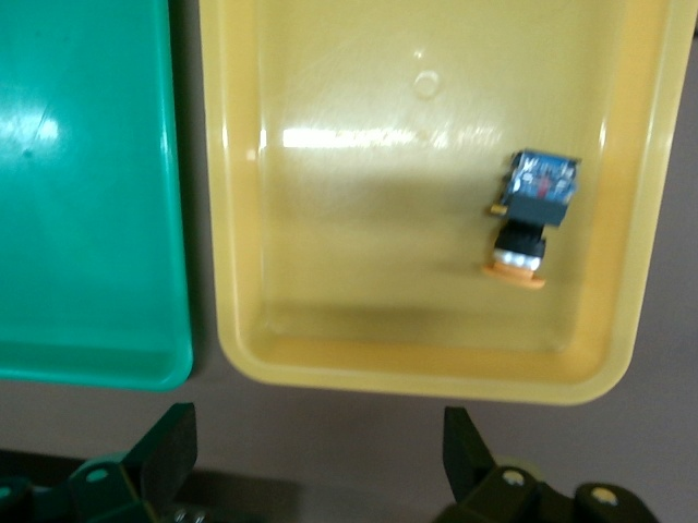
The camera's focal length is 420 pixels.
Along the direction of approach, how far does the yellow tray at (366, 120) lie ahead of the tips? Report lengths in cm. Number only. Answer: 12.2
How far off are the gripper fingertips from the green tray at (95, 311)? Report lengths in cm. Number only. Answer: 24.7
what sideways move puts the gripper in line with the yellow tray at (366, 120)? Report lengths in cm. Number only. Count right as positive. Answer: 2.2
vertical offset, wrist-cam image, gripper line to the yellow tray at (366, 120)
Report lengths in cm. Number only. Positive means down. Answer: -13.8
